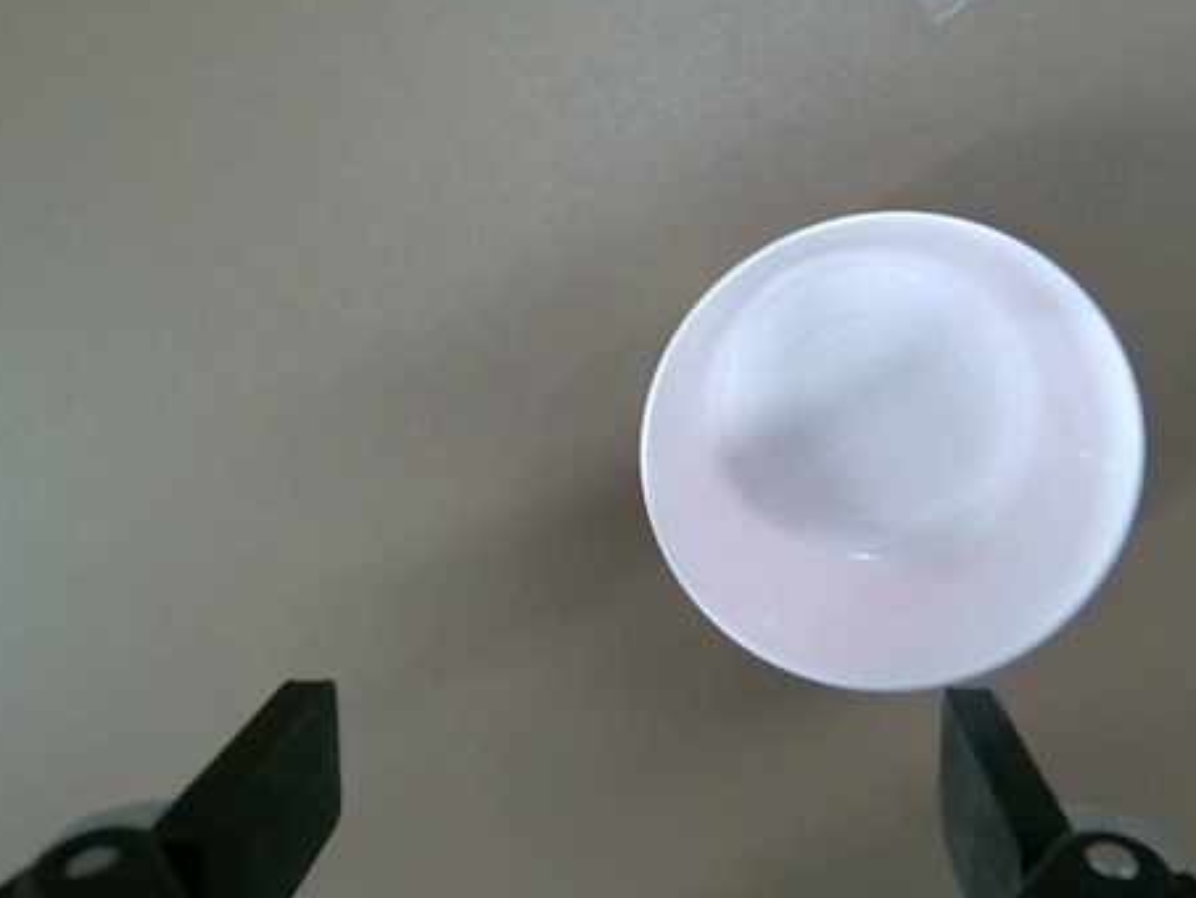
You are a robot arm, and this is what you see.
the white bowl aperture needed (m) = 0.120
